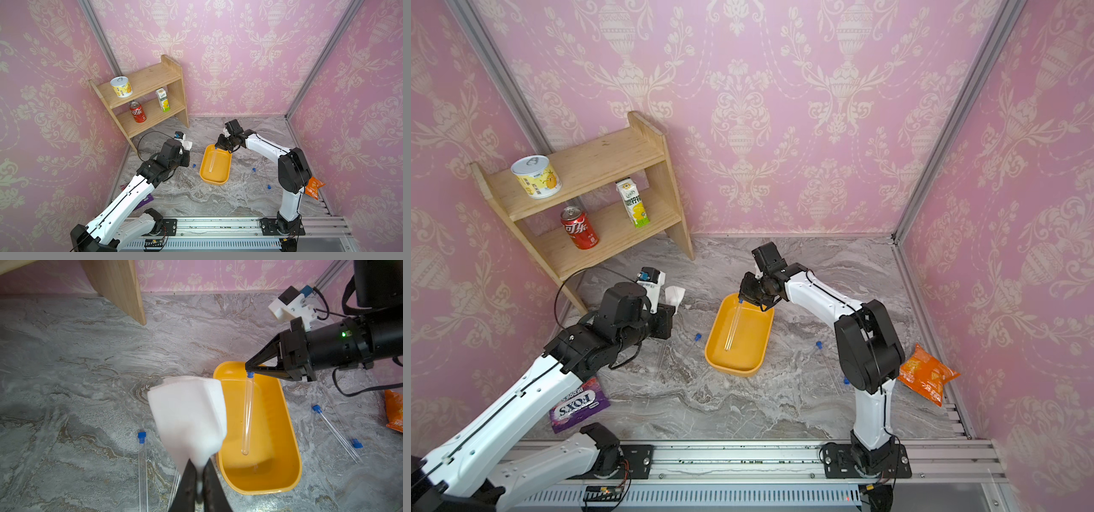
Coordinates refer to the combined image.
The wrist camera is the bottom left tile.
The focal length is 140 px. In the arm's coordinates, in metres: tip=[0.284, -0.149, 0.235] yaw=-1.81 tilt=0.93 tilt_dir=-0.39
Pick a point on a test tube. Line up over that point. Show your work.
Test tube: pixel (247, 417)
Going straight down, the gripper lands at: (199, 463)
Gap right in the image ≈ 0.160 m
Gap up in the image ≈ 0.083 m
Image right, in the arm's axes = (cos(yaw), sin(yaw)) = (cos(-1.81), sin(-1.81)) = (-0.237, -0.972)
Image up, in the arm's axes = (-sin(yaw), cos(yaw)) = (0.972, -0.237)
Move = gap right × image right + gap up × image up = 0.160 × (-0.237, -0.972) + 0.083 × (0.972, -0.237) = (0.043, -0.175) m
New position = tip + move = (0.284, -0.149) + (0.043, -0.175) = (0.327, -0.324) m
Length of the move = √(0.043² + (-0.175)²) = 0.180 m
Lined up already (within 0.02 m)? 0.180 ≥ 0.02, so no
